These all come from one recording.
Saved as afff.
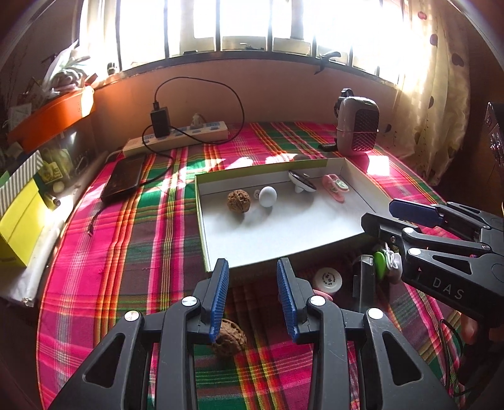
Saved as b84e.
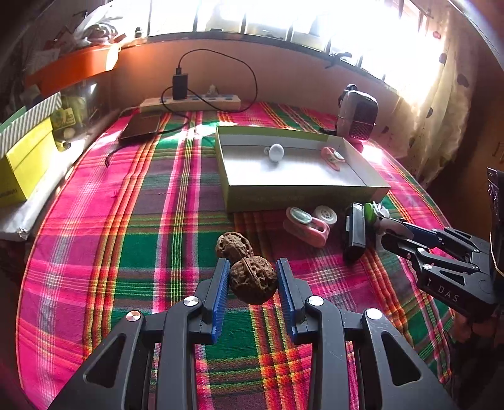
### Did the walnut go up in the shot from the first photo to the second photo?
No.

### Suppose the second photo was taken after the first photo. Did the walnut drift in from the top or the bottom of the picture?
The top.

